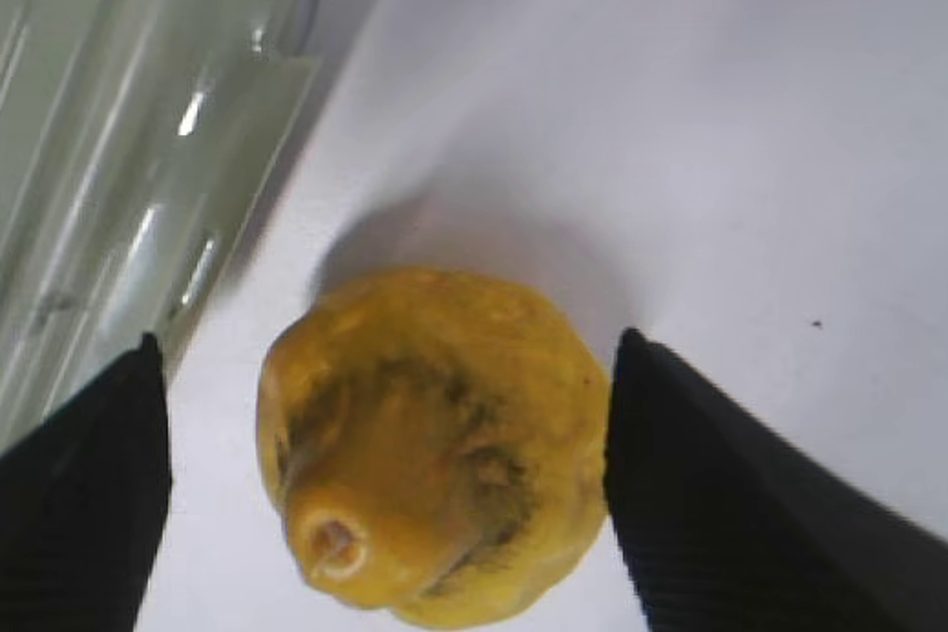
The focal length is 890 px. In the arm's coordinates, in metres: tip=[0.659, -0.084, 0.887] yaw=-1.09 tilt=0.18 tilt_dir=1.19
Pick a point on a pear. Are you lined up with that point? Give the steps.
Pear: pixel (437, 446)
Spot straight below the gripper: (425, 211)
Offset right in the picture ≈ 0.006 m
Offset up in the picture ≈ -0.027 m
Picture right, in the arm's axes = (cos(yaw), sin(yaw)) = (cos(-1.09), sin(-1.09)) = (0.462, -0.887)
Picture up, in the arm's axes = (-sin(yaw), cos(yaw)) = (0.887, 0.462)
Move = offset right × picture right + offset up × picture up = 0.006 × (0.462, -0.887) + (-0.027) × (0.887, 0.462) = (-0.021, -0.018) m
Target = tip + move = (0.659, -0.084) + (-0.021, -0.018) = (0.638, -0.102) m
Length of the move = √((-0.021)² + (-0.018)²) = 0.028 m
Lined up (within 0.02 m)? 0.028 ≥ 0.02, so no
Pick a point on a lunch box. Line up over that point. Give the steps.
Lunch box: pixel (10, 125)
Spot straight below the gripper: (425, 211)
Offset right in the picture ≈ -0.098 m
Offset up in the picture ≈ 0.018 m
Picture right, in the arm's axes = (cos(yaw), sin(yaw)) = (cos(-1.09), sin(-1.09)) = (0.462, -0.887)
Picture up, in the arm's axes = (-sin(yaw), cos(yaw)) = (0.887, 0.462)
Move = offset right × picture right + offset up × picture up = -0.098 × (0.462, -0.887) + 0.018 × (0.887, 0.462) = (-0.029, 0.095) m
Target = tip + move = (0.659, -0.084) + (-0.029, 0.095) = (0.630, 0.011) m
Length of the move = √((-0.029)² + 0.095²) = 0.099 m
Lined up before the move (within 0.02 m)? 0.099 ≥ 0.02, so no
